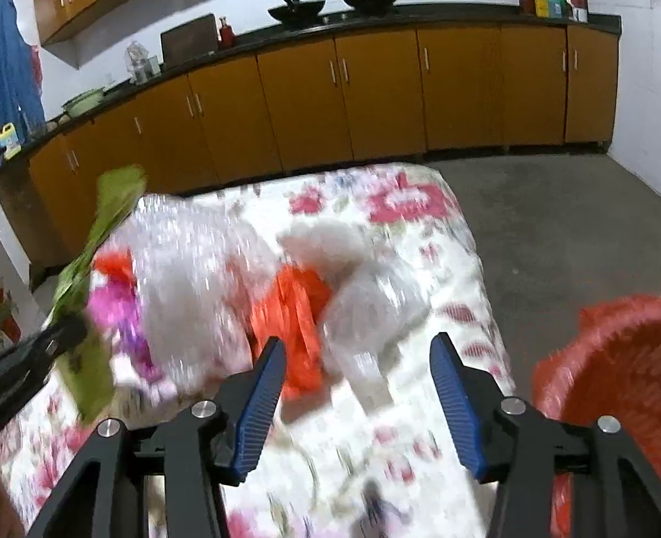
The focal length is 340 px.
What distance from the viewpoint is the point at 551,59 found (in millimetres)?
1194

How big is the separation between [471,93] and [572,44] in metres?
0.666

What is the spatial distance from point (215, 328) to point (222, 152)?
5.617 feet

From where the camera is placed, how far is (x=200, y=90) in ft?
4.894

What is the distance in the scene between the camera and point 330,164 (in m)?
1.745

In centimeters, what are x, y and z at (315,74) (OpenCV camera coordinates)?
(-8.9, -91.7, 142.7)

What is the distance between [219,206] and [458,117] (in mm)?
1438

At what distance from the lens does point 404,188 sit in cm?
42.8

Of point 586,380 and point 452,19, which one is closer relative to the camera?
point 586,380

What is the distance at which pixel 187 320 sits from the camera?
8.39 inches

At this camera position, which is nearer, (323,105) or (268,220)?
(268,220)

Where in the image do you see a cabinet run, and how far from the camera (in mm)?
(388,91), 1450 mm

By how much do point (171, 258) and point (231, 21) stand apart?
220.0 cm

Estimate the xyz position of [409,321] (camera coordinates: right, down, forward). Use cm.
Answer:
(6.0, 4.0, 25.2)

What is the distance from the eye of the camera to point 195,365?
0.203m

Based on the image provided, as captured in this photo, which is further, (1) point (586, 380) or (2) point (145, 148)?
(2) point (145, 148)

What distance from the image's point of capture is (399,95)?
57.34 inches

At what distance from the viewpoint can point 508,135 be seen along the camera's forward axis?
150.9cm
